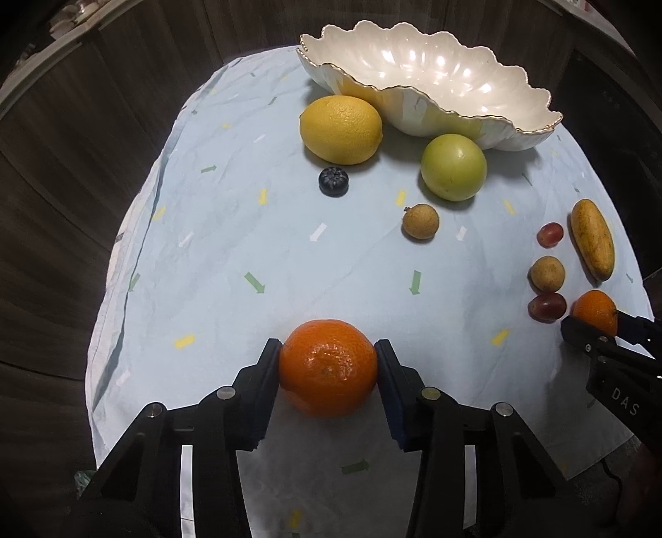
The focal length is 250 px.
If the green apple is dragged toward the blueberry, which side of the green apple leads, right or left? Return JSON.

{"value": "left"}

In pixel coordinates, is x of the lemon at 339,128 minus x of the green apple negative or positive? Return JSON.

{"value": "negative"}

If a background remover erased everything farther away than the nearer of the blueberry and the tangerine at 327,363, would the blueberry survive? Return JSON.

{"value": "no"}

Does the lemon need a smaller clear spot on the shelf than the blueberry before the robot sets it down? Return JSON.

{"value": "no"}

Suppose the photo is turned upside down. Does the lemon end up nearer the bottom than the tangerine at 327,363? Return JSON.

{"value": "yes"}

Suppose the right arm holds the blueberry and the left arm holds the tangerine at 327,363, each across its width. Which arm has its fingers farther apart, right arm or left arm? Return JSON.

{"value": "left arm"}

